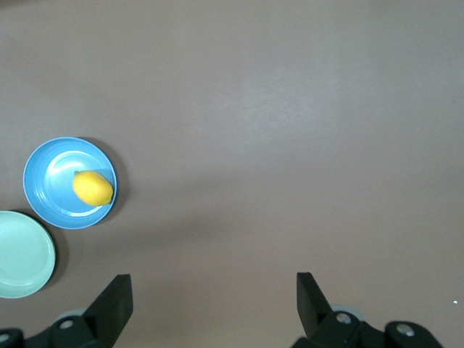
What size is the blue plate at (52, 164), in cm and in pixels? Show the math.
Real size ≈ 19.1 cm
Edge pixels: (23, 183), (116, 183)
Size in pixels = 116 - 23 = 93 px
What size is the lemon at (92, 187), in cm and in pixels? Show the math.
Real size ≈ 6.9 cm
Edge pixels: (92, 171), (92, 205)
Size in pixels = 205 - 171 = 34 px
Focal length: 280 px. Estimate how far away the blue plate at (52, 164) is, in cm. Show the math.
Distance = focal length * real size / size in pixels = 280 * 19.1 / 93 = 57.5 cm
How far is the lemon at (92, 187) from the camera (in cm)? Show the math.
Distance = focal length * real size / size in pixels = 280 * 6.9 / 34 = 56.8 cm
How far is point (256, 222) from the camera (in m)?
0.623
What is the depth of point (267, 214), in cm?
62.1
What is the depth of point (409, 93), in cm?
58.9
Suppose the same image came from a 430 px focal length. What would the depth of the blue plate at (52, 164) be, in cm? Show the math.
Distance = focal length * real size / size in pixels = 430 * 19.1 / 93 = 88.3 cm
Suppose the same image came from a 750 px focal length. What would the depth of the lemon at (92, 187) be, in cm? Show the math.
Distance = focal length * real size / size in pixels = 750 * 6.9 / 34 = 152.2 cm
